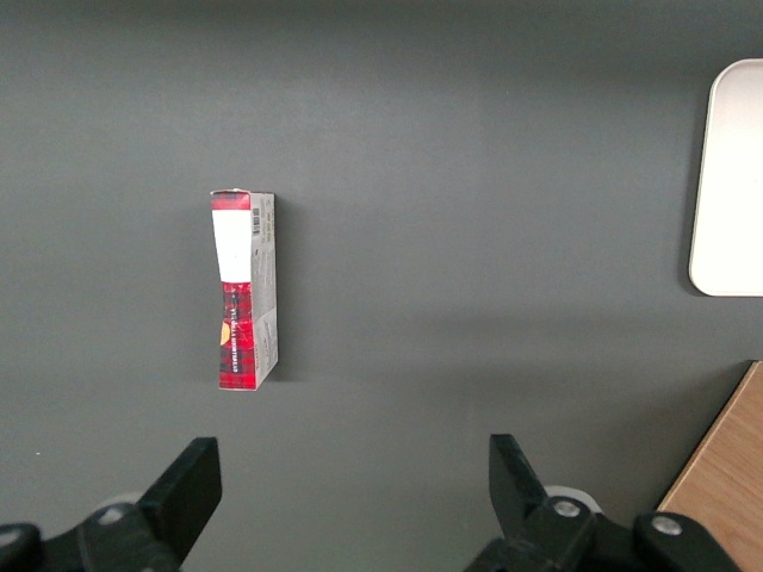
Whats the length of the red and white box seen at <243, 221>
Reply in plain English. That's around 20 cm.
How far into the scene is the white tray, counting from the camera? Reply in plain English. The depth is 54 cm.
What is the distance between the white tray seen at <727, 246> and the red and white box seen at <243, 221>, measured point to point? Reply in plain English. About 55 cm apart.
